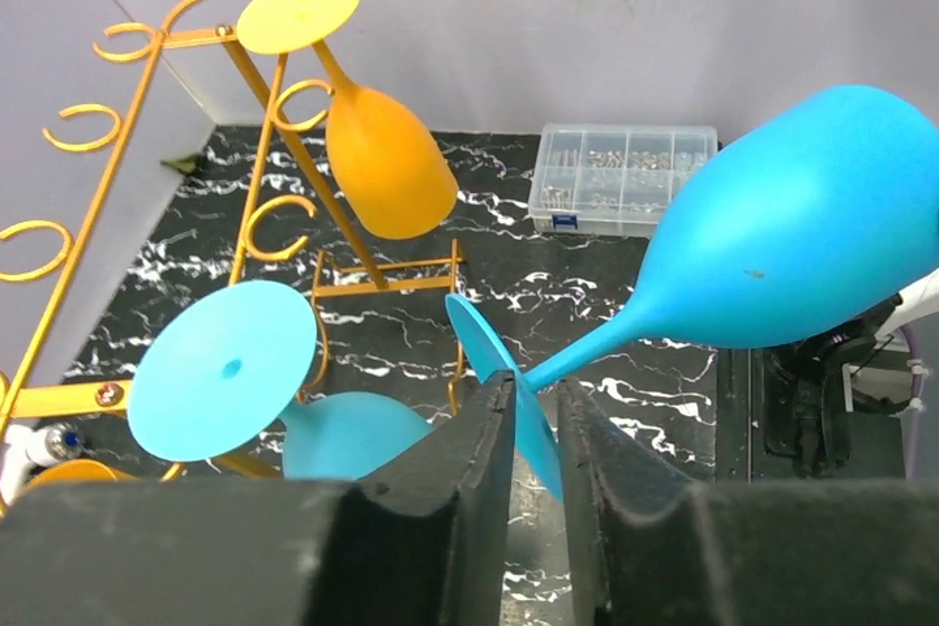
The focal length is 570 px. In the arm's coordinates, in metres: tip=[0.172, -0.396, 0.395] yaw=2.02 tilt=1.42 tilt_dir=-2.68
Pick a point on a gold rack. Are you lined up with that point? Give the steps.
Gold rack: at (29, 403)
Going straight down, the gripper lands at: (581, 568)
Gap right in the image ~ -0.201 m
Gap up in the image ~ 0.020 m
Image right, in the arm's axes = (cos(yaw), sin(yaw)) = (cos(2.02), sin(2.02)) = (-0.434, 0.901)
Image up, in the arm's axes = (-sin(yaw), cos(yaw)) = (-0.901, -0.434)
Move = gap right * image right + gap up * image up = -0.201 * (-0.434, 0.901) + 0.020 * (-0.901, -0.434) = (0.069, -0.190) m
New position = tip + move = (0.172, -0.396) + (0.069, -0.190) = (0.241, -0.586) m
Length of the move = sqrt(0.069**2 + (-0.190)**2) = 0.202 m
Lined up (within 0.02 m)? 0.202 >= 0.02, so no
